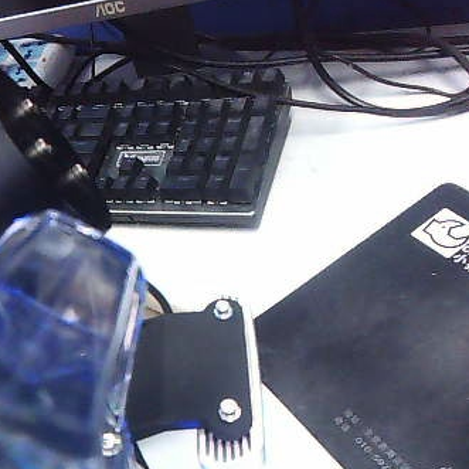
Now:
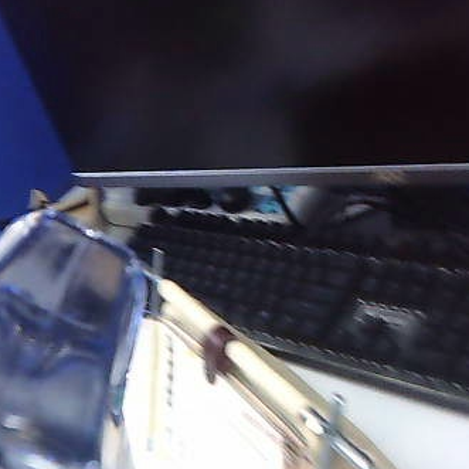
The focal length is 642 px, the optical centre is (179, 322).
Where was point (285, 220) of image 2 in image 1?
[33, 84]
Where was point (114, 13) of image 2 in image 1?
out of view
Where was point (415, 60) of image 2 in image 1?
out of view
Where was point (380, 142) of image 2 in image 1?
out of view
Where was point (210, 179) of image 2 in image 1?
out of view
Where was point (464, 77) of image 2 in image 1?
out of view
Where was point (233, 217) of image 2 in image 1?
out of view
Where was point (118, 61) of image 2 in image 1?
out of view
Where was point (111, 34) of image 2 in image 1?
out of view
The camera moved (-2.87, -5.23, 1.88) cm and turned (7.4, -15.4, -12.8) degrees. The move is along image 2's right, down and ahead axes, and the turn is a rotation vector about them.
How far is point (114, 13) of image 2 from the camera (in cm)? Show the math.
Match in image 1: out of view, so can't triangulate
Depth ≈ 48.2 cm
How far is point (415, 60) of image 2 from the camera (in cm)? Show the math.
Match in image 1: out of view, so can't triangulate
Depth ≈ 40.9 cm
